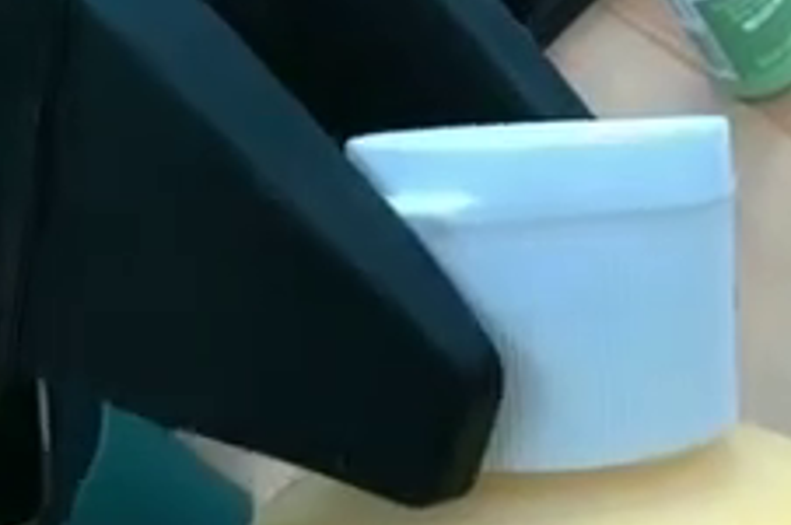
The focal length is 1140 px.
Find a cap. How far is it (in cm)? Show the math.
Location: (561, 299)
Opposite edges: (538, 125), (560, 470)
Size in the image = sqrt((560 - 538)**2 + (470 - 125)**2) = 346 px
Physical size ~ 2.3 cm
Distance from the camera = focal length * physical size / size in the image = 1140 * 2.3 / 346 = 7.6 cm
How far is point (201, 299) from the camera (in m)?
0.074
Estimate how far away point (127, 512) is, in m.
0.500
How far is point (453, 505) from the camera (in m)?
0.078
